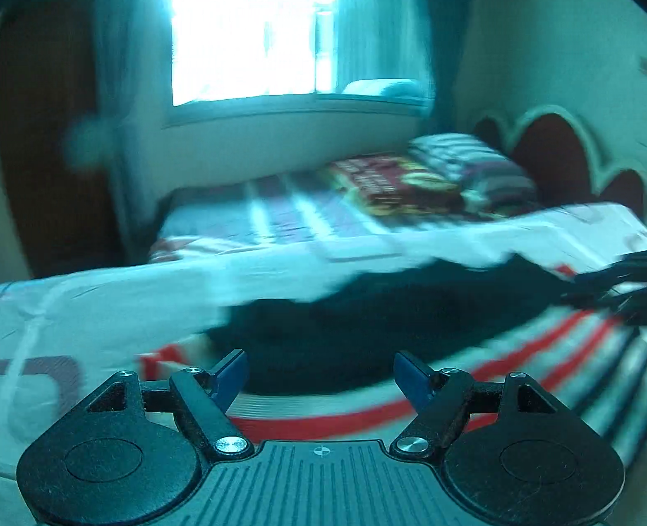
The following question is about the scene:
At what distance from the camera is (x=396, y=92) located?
1985 millimetres

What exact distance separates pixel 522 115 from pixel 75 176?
8.741 ft

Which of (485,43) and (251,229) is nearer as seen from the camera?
(251,229)

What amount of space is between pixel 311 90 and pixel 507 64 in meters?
1.335

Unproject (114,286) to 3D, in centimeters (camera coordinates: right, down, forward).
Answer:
(-24.8, 2.4, 30.8)

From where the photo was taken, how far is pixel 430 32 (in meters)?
1.472

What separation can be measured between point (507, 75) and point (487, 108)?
1.037 feet

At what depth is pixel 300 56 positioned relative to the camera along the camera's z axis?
155.0cm

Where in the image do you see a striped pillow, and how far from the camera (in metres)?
(471, 169), 1.368 metres

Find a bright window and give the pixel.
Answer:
(248, 49)

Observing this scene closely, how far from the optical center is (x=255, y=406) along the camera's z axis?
0.189 m

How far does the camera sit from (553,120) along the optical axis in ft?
4.205

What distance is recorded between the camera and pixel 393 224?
1.167 metres

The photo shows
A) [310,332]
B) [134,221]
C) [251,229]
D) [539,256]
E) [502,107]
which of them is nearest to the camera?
[310,332]

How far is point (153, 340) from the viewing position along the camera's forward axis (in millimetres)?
244

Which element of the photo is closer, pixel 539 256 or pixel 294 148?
pixel 539 256

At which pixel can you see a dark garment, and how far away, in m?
(384, 309), 0.279 m

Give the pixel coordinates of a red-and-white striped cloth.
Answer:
(529, 359)

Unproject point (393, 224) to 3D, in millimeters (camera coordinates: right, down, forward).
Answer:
(266, -147, 1167)

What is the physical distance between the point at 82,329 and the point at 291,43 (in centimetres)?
185.1

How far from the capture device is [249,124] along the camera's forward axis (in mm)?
1542

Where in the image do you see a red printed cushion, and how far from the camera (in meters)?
(397, 181), 1.281 meters

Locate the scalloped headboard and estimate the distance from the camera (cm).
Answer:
(561, 152), 129.0 cm
